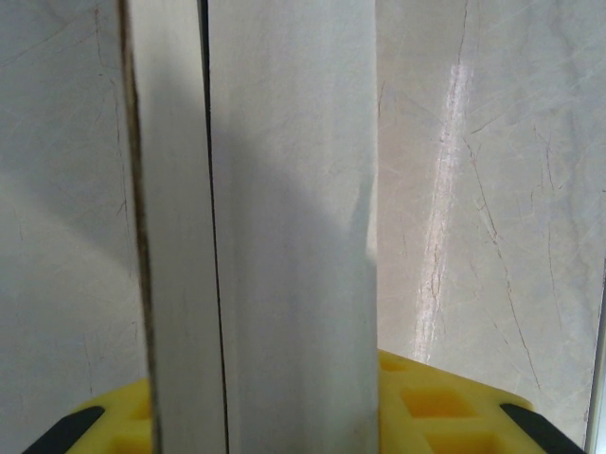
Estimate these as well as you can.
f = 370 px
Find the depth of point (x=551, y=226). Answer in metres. ~0.19 m
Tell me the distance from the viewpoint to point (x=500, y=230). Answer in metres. ~0.19 m
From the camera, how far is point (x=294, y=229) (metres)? ~0.06 m
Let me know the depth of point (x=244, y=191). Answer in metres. ~0.06 m
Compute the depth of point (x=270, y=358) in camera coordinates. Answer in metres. ~0.06 m
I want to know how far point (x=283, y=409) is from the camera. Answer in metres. ~0.06 m
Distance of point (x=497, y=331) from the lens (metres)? ~0.19 m
